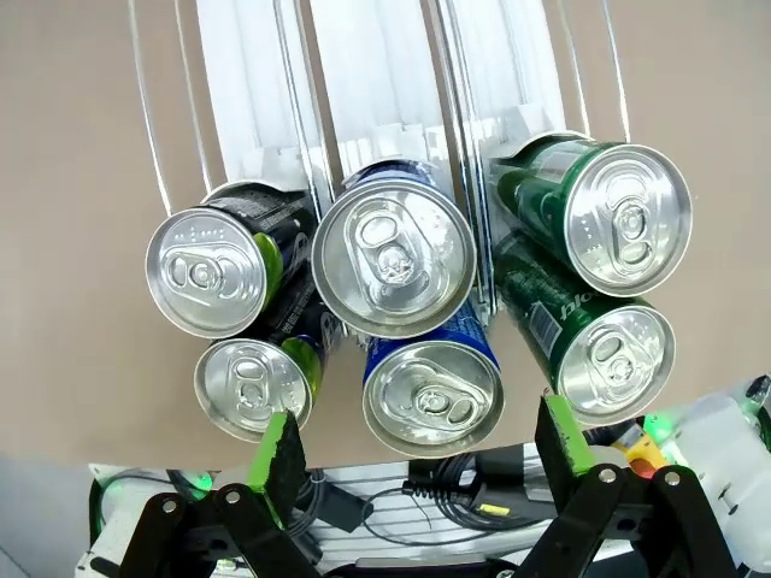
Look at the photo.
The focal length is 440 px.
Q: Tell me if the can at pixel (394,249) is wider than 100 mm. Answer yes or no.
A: No.
